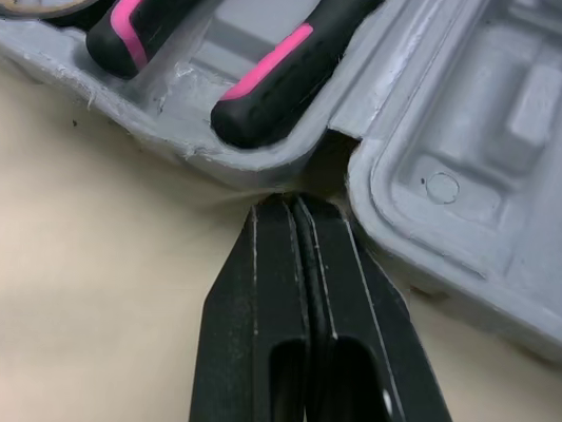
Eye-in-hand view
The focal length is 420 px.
- camera depth of the surface at (435, 325): 0.086 meters
- the surface at (363, 109) depth from viewpoint: 0.083 meters
- distant one of the surface at (478, 279), the surface at (412, 14): the surface at (412, 14)
- depth to the surface at (91, 395): 0.084 meters
- lens-to-surface at (211, 245) distance: 0.093 meters
- measured depth of the surface at (374, 191): 0.076 meters
